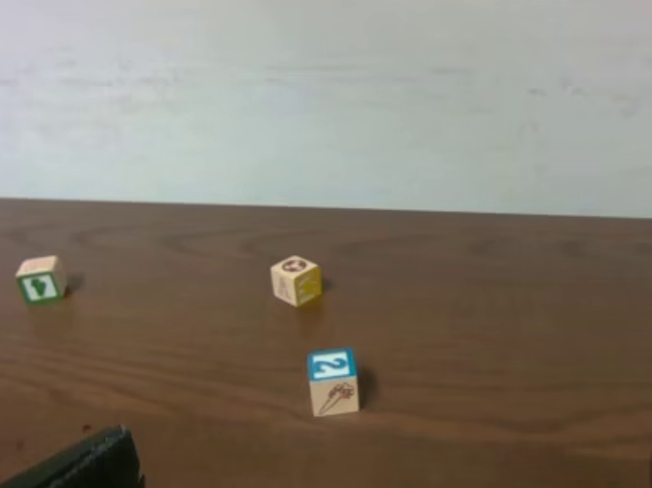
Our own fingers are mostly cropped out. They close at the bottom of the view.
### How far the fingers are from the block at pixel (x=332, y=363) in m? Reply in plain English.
Measured at the fingertips, my distance to the block at pixel (x=332, y=363) is 0.247 meters.

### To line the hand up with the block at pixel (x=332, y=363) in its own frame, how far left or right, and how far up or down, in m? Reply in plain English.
The alignment correction needed for the block at pixel (x=332, y=363) in the tool frame is 0.036 meters to the left and 0.122 meters down.

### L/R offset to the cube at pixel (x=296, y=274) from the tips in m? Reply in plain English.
To line the gripper up with the cube at pixel (x=296, y=274), it needs to move 0.078 meters to the left.

